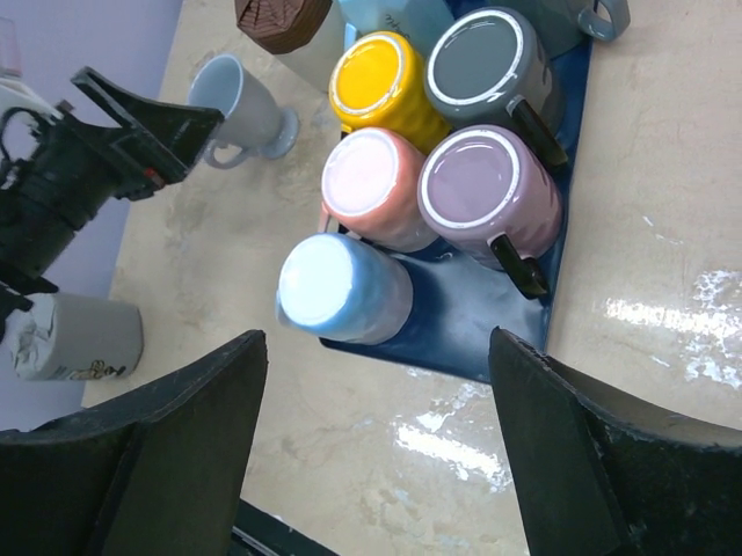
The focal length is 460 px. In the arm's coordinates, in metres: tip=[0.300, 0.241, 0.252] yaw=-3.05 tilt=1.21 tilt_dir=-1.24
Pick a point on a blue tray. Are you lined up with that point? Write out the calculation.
Blue tray: pixel (462, 300)
Where the gripper would land if lowered straight down: (544, 377)
Offset right in the image ≈ -0.060 m
Offset up in the image ≈ 0.066 m
Image right, in the arm's axes = (cos(yaw), sin(yaw)) = (cos(-3.05), sin(-3.05)) = (-0.996, -0.091)
Image up, in the arm's axes = (-sin(yaw), cos(yaw)) = (0.091, -0.996)
Move = offset right × image right + offset up × image up = -0.060 × (-0.996, -0.091) + 0.066 × (0.091, -0.996) = (0.066, -0.060) m
Goal = tip + move = (0.300, 0.241) + (0.066, -0.060) = (0.366, 0.181) m
Length of the move = √(0.066² + (-0.060)²) = 0.089 m
Lined up (within 0.02 m)? 0.089 ≥ 0.02, so no
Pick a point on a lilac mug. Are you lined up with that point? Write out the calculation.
Lilac mug: pixel (490, 199)
Where the gripper would land if lowered straight down: (544, 377)
Offset right in the image ≈ -0.002 m
Offset up in the image ≈ 0.108 m
Image right, in the arm's axes = (cos(yaw), sin(yaw)) = (cos(-3.05), sin(-3.05)) = (-0.996, -0.091)
Image up, in the arm's axes = (-sin(yaw), cos(yaw)) = (0.091, -0.996)
Move = offset right × image right + offset up × image up = -0.002 × (-0.996, -0.091) + 0.108 × (0.091, -0.996) = (0.012, -0.107) m
Goal = tip + move = (0.300, 0.241) + (0.012, -0.107) = (0.312, 0.134) m
Length of the move = √(0.012² + (-0.107)²) = 0.108 m
Lined up (within 0.02 m)? 0.108 ≥ 0.02, so no
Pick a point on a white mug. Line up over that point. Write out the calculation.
White mug: pixel (261, 127)
Where the gripper would land if lowered straight down: (544, 377)
Offset right in the image ≈ -0.252 m
Offset up in the image ≈ 0.266 m
Image right, in the arm's axes = (cos(yaw), sin(yaw)) = (cos(-3.05), sin(-3.05)) = (-0.996, -0.091)
Image up, in the arm's axes = (-sin(yaw), cos(yaw)) = (0.091, -0.996)
Move = offset right × image right + offset up × image up = -0.252 × (-0.996, -0.091) + 0.266 × (0.091, -0.996) = (0.275, -0.242) m
Goal = tip + move = (0.300, 0.241) + (0.275, -0.242) = (0.575, -0.001) m
Length of the move = √(0.275² + (-0.242)²) = 0.366 m
Already lined up (within 0.02 m)? 0.366 ≥ 0.02, so no
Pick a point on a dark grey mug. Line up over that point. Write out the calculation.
Dark grey mug: pixel (488, 70)
Where the gripper would land if lowered straight down: (544, 377)
Offset right in the image ≈ 0.004 m
Offset up in the image ≈ 0.201 m
Image right, in the arm's axes = (cos(yaw), sin(yaw)) = (cos(-3.05), sin(-3.05)) = (-0.996, -0.091)
Image up, in the arm's axes = (-sin(yaw), cos(yaw)) = (0.091, -0.996)
Move = offset right × image right + offset up × image up = 0.004 × (-0.996, -0.091) + 0.201 × (0.091, -0.996) = (0.014, -0.201) m
Goal = tip + move = (0.300, 0.241) + (0.014, -0.201) = (0.314, 0.040) m
Length of the move = √(0.014² + (-0.201)²) = 0.201 m
Already lined up (within 0.02 m)? 0.201 ≥ 0.02, so no
